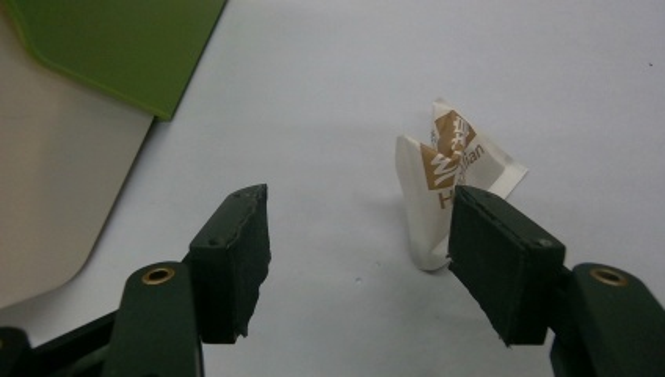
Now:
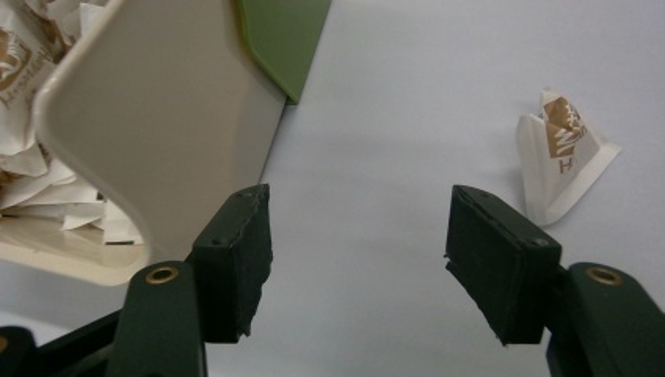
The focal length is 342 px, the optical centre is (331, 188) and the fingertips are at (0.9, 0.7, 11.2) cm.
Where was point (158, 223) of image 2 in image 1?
out of view
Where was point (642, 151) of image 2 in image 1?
[549, 172]
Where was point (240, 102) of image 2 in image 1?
[46, 128]
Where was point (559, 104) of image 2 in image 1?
[449, 119]
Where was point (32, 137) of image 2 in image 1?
out of view
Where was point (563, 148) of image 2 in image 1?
[442, 178]
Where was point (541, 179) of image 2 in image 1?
[423, 215]
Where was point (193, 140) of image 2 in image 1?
out of view
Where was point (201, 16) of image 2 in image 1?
out of view
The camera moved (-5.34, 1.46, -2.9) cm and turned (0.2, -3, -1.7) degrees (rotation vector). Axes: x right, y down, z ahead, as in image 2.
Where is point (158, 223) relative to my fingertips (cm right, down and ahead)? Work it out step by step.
In image 1: out of view, so can't triangulate
Estimated depth ≈ 11.1 cm
Right of the camera = (x - centre x) * depth / focal length = (158 - 331) * 11.1 / 342 = -5.6 cm
Down from the camera = (y - centre y) * depth / focal length = (223 - 188) * 11.1 / 342 = 1.1 cm
From the fingertips = (right, down, depth) - fingertips = (-5.6, 1.1, 11.1) - (0.9, 0.7, 11.2) = (-6.5, 0.4, -0.1) cm
Between the fingers? no
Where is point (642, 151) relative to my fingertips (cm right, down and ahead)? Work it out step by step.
In image 1: (549, 172)
Lens distortion: small
Without the rotation = (549, 172) rotated by (-0.2, 3, 1.7) degrees = (575, 180)
Shift in x = 575 - 642 = -67 px
Pixels from centre = 575 - 331 = 244 px
Depth = (focal length * move right - pixels from centre * move ahead) / shift = (342 * (-5.34) - 244 * (-2.9)) / (-67) = (-1826.28 - (-707.6)) / (-67) = -1118.68 / (-67) = 16.7 cm
Right of the camera = (x - centre x) * depth / focal length = (642 - 331) * 16.7 / 342 = 15.2 cm
Down from the camera = (y - centre y) * depth / focal length = (151 - 188) * 16.7 / 342 = -1.8 cm
From the fingertips = (right, down, depth) - fingertips = (15.2, -1.8, 16.7) - (0.9, 0.7, 11.2) = (14.3, -2.5, 5.5) cm
Between the fingers? no
